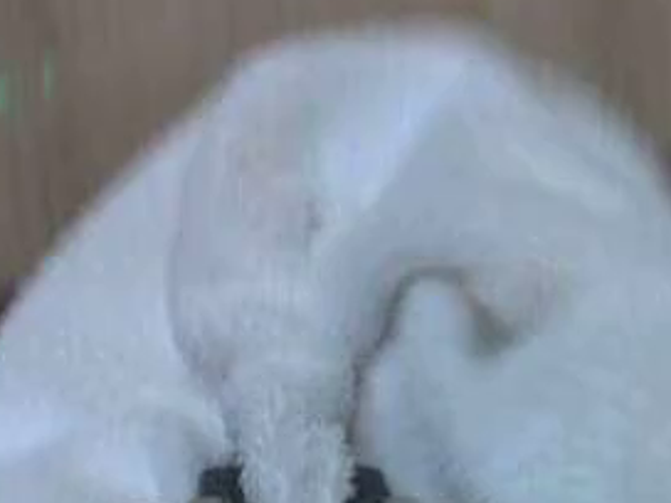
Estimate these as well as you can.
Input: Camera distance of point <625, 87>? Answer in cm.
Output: 32.3 centimetres
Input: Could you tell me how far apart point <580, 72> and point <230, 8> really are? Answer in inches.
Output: 5.3 inches
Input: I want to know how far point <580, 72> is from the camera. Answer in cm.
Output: 31.8 centimetres
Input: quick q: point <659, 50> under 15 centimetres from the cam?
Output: no
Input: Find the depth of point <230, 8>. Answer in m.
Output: 0.288 metres
